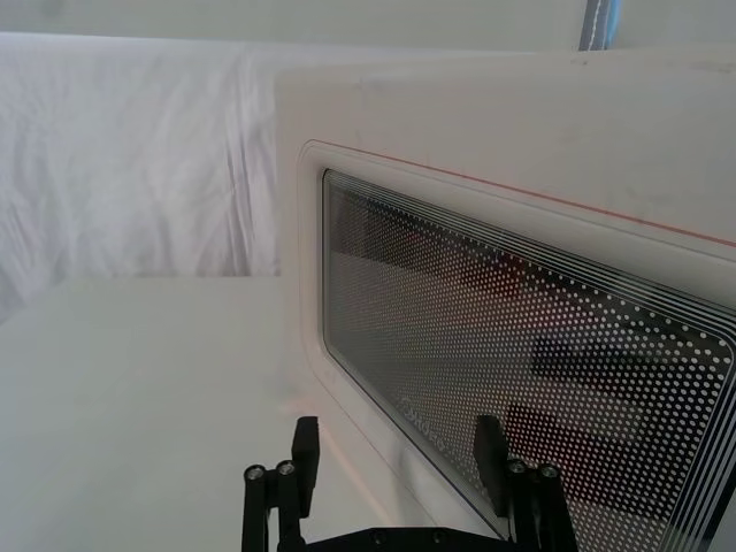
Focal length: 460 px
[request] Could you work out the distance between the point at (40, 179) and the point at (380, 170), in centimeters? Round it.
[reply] 61 cm
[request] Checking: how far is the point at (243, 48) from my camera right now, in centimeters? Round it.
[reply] 60 cm
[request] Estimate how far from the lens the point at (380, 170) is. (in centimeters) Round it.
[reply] 21 cm
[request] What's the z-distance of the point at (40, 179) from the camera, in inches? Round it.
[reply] 24 in
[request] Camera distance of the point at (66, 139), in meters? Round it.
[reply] 0.60 m
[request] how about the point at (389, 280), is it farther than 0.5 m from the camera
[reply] no
